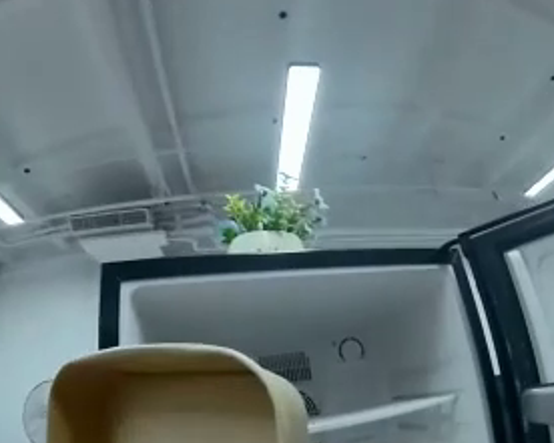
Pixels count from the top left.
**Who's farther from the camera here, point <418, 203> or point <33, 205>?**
Measured from the camera, the farther of point <418, 203> and point <33, 205> is point <418, 203>.

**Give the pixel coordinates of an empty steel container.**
I can't find the empty steel container in this picture.

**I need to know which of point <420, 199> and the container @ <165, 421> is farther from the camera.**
Out of point <420, 199> and the container @ <165, 421>, the one further from the camera is point <420, 199>.

